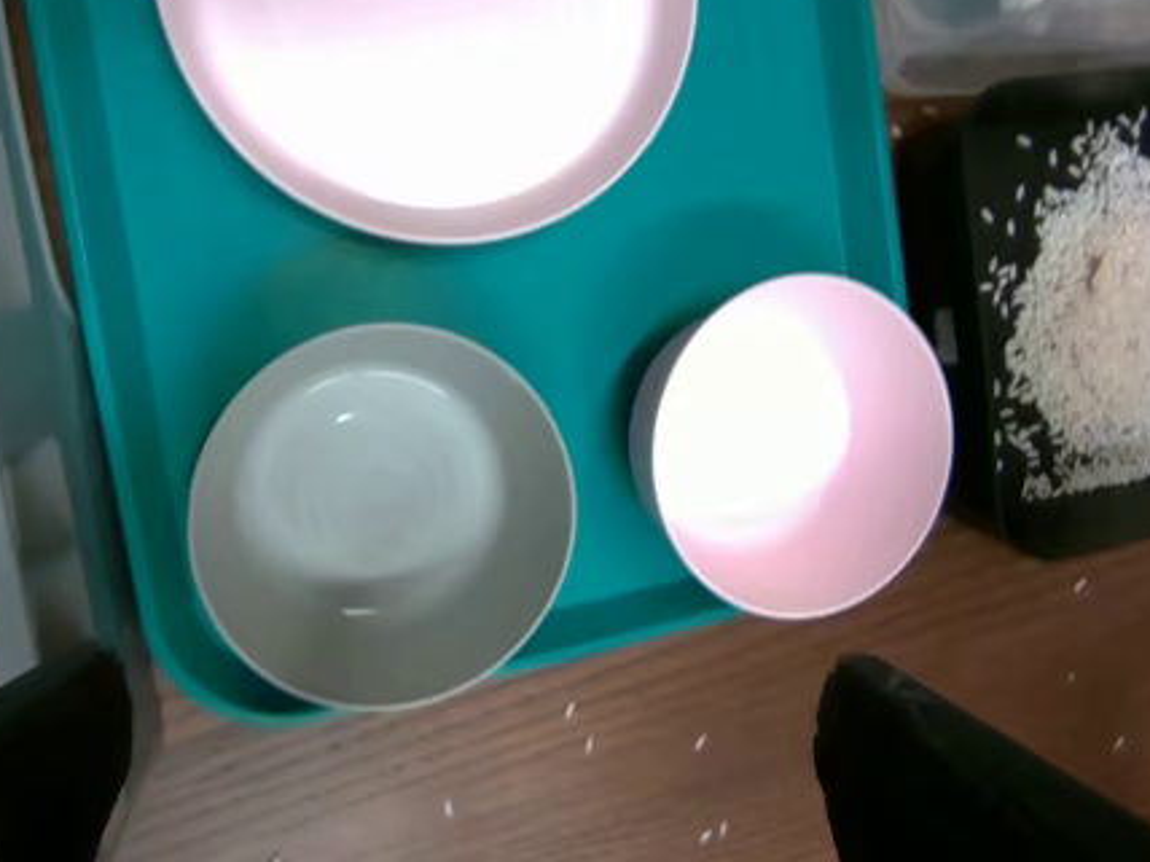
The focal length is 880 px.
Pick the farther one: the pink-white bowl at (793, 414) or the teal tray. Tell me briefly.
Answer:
Farther: the pink-white bowl
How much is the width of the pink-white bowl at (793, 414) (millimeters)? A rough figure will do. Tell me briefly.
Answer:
Close to 115 mm.
